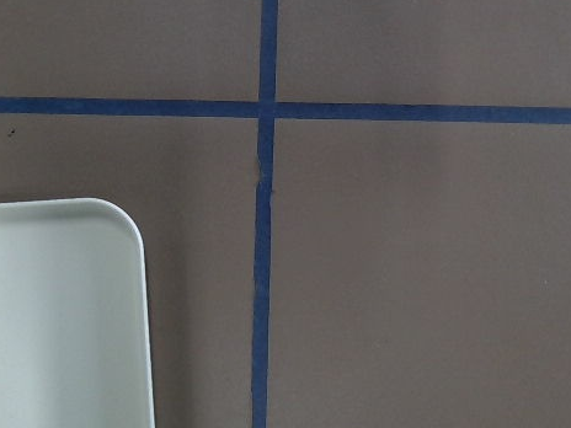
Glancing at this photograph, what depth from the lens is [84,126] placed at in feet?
1.165

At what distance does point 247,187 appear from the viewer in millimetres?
357

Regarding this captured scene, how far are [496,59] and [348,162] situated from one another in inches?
4.41

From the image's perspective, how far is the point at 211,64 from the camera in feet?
1.177

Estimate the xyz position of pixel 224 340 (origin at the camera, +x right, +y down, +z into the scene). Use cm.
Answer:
(-3.8, 7.9, 35.3)

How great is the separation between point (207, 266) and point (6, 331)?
0.434ft

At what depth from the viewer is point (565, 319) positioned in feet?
1.180

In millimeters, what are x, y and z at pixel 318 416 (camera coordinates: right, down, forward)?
(20, 127, 353)

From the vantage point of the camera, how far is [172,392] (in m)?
0.351

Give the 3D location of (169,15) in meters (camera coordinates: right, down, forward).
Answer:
(-0.073, -0.124, 0.359)

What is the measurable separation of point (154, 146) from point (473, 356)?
0.239 meters

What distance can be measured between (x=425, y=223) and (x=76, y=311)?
0.737 feet

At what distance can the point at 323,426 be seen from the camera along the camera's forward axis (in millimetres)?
353

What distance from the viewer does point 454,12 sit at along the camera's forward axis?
36.4 centimetres

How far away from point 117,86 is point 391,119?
173 mm

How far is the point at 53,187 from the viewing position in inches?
13.90

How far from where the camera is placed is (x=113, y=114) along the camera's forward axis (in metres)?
0.356

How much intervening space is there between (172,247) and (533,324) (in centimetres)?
23.1
